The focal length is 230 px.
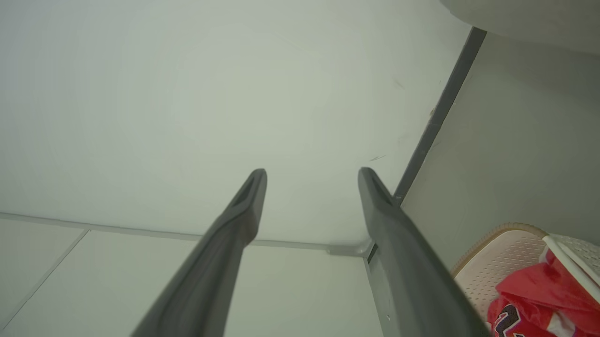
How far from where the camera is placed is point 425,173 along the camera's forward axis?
829 mm

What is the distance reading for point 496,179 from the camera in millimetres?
565

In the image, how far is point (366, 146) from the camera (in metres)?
0.81

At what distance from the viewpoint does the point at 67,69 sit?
60.4cm

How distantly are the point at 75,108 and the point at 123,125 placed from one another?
0.434 ft

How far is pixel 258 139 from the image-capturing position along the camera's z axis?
77.3 cm

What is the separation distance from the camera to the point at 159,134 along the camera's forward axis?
0.74 meters

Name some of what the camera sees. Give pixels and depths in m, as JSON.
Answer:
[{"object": "basket", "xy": [506, 248], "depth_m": 0.403}, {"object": "clothing", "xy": [539, 295], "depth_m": 0.332}]

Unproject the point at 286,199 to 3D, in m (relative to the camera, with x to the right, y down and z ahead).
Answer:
(-0.061, 0.048, 0.927)

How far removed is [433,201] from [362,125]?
0.35 m

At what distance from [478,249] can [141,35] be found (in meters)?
0.89

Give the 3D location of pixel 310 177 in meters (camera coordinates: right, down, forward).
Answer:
(0.032, -0.035, 0.870)

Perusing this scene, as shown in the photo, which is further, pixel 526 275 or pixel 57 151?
pixel 57 151

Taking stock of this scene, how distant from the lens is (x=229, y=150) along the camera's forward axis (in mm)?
794

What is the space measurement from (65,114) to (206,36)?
505mm

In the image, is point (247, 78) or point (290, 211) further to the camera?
point (290, 211)

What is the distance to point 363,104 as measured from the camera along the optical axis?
28.43 inches
